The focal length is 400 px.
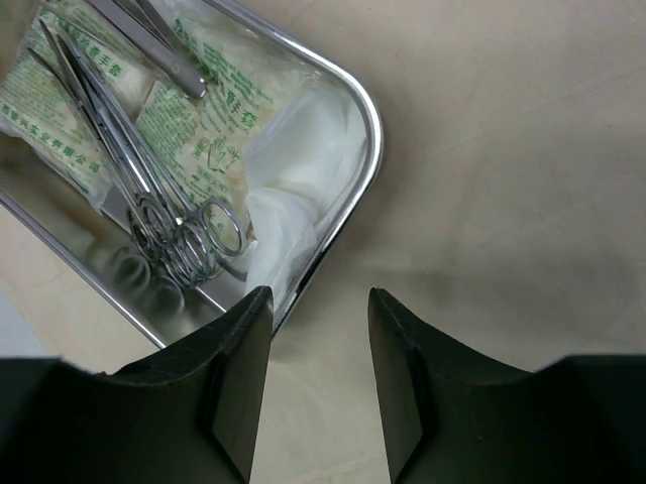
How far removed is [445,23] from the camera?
15.2 centimetres

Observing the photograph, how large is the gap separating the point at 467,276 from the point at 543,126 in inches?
2.57

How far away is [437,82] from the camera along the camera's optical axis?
0.511ft

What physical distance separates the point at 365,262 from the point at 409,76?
0.274 feet

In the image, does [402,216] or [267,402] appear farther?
[267,402]

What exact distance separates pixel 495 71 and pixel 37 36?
0.257 m

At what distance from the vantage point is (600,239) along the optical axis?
0.470 feet

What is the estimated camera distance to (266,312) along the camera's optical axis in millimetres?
135

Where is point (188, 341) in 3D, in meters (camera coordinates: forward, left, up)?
(0.093, 0.031, -0.024)

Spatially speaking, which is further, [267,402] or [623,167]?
[267,402]

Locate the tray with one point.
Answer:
[369, 111]

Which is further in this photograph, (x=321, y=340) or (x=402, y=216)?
(x=321, y=340)

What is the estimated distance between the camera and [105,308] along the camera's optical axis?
274mm

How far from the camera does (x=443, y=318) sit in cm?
17.9

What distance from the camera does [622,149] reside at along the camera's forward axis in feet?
0.441

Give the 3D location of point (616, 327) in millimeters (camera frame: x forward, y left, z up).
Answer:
(150, -113, -33)

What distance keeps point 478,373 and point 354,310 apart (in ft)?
0.428

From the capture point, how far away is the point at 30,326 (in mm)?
318
